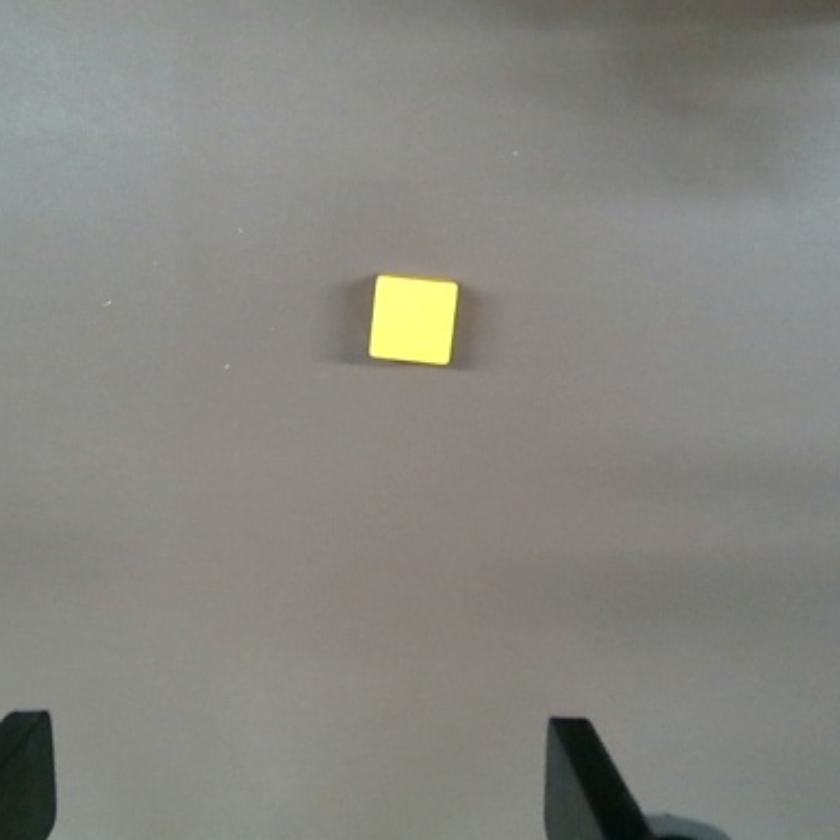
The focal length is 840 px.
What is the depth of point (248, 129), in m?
0.536
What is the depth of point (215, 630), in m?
0.616
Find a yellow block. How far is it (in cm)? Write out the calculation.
Pixel: (413, 309)
Edges: (409, 362), (417, 278)
Apparent size = sqrt((417 - 409)^2 + (362 - 278)^2) = 84 px
Actual size ≈ 5.1 cm
Depth = focal length * actual size / apparent size = 840 * 5.1 / 84 = 51.0 cm
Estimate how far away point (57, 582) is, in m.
0.614
